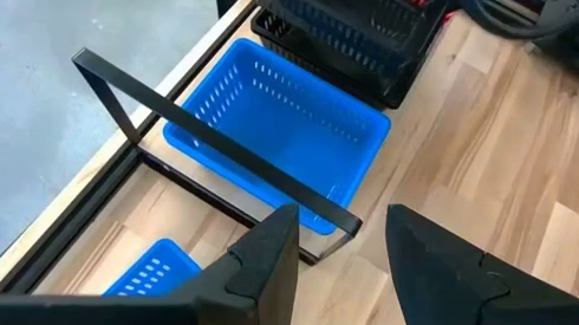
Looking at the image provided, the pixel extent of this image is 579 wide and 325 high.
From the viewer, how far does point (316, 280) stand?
1.249 ft

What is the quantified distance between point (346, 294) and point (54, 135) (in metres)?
1.315

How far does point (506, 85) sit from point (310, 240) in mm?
340

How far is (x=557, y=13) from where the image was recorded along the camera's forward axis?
0.489 meters

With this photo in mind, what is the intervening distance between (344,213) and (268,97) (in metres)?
0.195

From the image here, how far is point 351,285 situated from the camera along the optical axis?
0.381 m

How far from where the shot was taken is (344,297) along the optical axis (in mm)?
377

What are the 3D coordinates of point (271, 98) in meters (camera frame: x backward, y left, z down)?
(-0.382, 0.018, -0.064)

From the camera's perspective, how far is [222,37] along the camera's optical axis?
0.459 m

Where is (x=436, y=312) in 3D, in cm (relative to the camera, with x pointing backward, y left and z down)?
(-7.3, -2.9, 2.9)

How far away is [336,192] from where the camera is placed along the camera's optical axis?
1.097 feet

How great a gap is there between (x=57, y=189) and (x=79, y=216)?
3.467 feet

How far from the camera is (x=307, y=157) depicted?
0.371 m

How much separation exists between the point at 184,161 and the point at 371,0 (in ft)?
0.858

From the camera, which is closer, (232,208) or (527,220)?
(232,208)

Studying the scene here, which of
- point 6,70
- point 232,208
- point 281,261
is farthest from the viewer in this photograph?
point 6,70

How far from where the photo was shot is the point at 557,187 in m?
0.431

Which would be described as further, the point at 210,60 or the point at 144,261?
the point at 210,60

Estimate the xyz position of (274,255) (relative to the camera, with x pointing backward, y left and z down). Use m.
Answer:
(-0.073, 0.003, 0.018)

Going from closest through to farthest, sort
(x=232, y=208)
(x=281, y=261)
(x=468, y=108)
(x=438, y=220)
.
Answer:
(x=281, y=261) < (x=232, y=208) < (x=438, y=220) < (x=468, y=108)

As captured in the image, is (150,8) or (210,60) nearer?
(210,60)

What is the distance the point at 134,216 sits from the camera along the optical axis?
39.4 centimetres

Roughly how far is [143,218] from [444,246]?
1.201 feet
